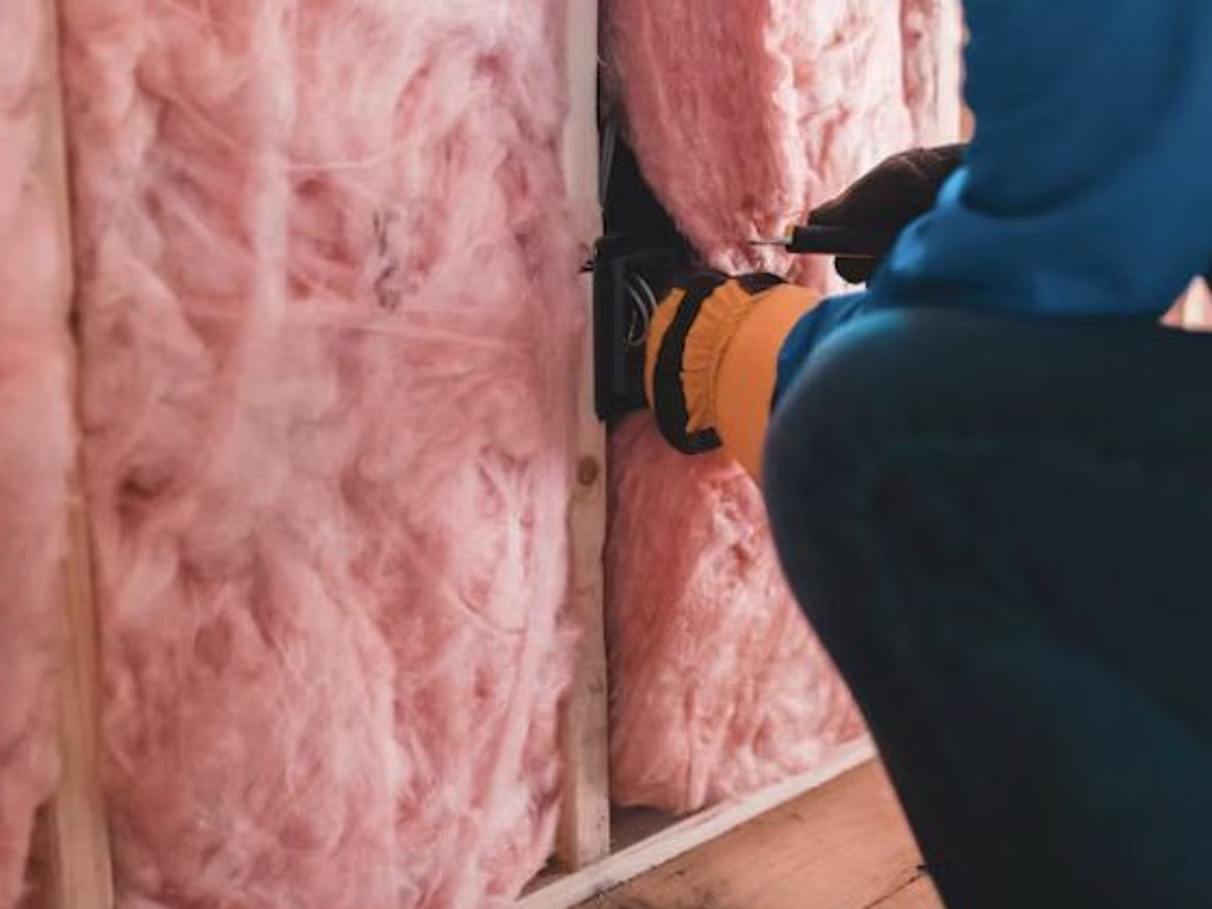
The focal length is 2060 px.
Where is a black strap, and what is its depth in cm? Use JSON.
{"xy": [674, 360], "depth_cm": 159.2}
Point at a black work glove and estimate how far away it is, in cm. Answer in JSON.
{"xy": [886, 206], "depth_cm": 152.6}
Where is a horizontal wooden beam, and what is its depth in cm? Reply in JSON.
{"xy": [656, 849], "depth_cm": 169.2}
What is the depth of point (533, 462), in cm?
156.6
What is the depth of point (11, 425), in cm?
128.4
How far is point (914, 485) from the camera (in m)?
1.121
